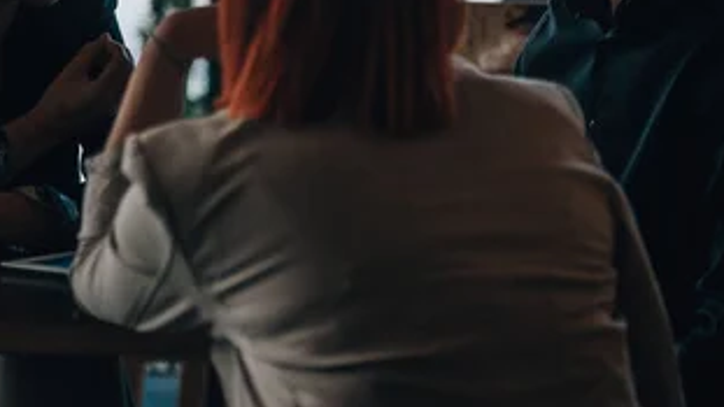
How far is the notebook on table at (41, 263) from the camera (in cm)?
216.0
